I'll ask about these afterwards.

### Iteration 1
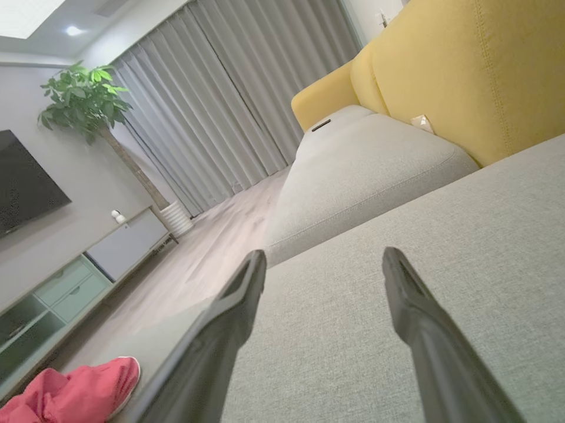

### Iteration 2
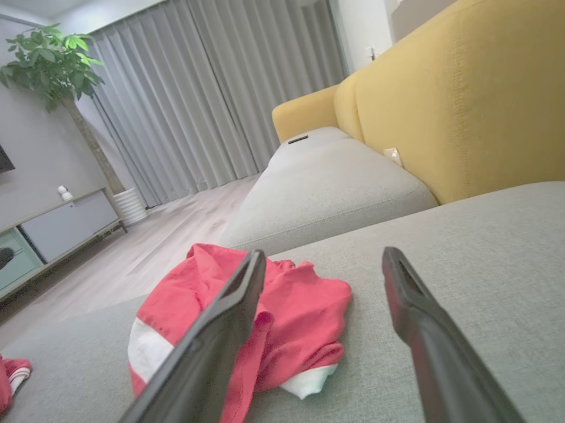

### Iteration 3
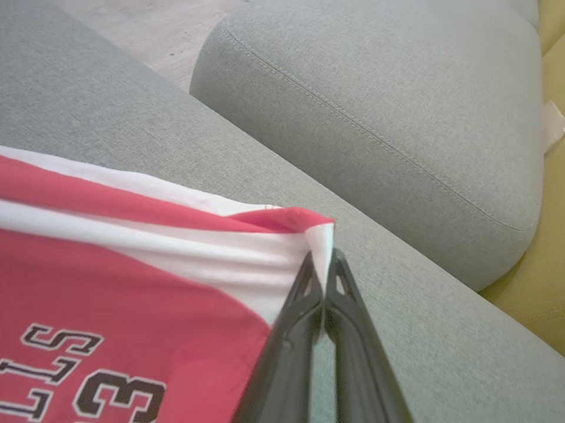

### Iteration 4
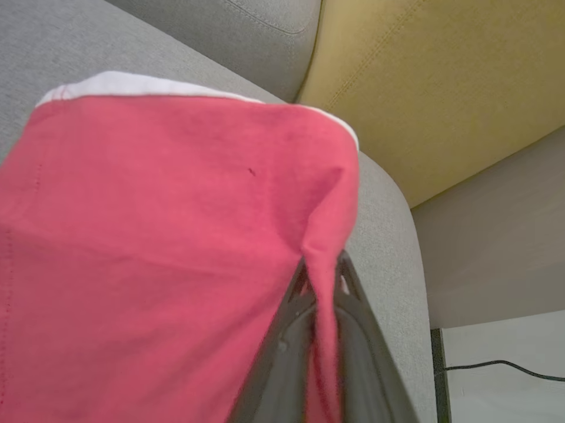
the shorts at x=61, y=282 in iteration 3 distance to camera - 14 centimetres
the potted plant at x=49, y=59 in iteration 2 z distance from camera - 283 centimetres
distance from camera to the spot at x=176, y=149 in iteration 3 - 22 centimetres
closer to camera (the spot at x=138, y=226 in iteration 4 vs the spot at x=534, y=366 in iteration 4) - the spot at x=138, y=226 in iteration 4
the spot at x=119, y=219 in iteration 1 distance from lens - 320 centimetres
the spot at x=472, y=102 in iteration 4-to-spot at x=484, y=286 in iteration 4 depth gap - 7 centimetres
